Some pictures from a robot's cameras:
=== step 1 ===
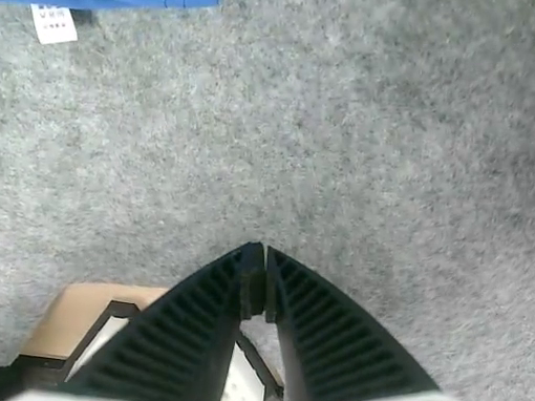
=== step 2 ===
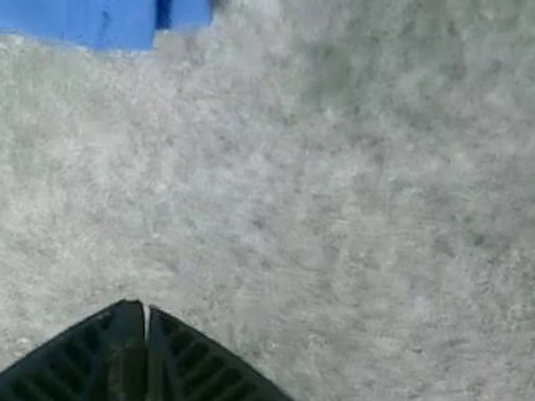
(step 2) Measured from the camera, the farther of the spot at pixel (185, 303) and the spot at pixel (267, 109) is the spot at pixel (185, 303).
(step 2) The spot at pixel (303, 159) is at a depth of 18.2cm.
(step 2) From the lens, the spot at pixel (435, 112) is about 17.4cm away.
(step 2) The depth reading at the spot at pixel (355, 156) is 18.0cm.
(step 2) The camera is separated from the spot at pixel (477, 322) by 20.5cm.
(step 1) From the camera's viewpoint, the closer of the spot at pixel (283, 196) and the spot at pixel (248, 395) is the spot at pixel (283, 196).
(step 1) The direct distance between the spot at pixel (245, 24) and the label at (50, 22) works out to 7.6cm.
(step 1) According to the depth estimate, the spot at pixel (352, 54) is 17.2cm from the camera.
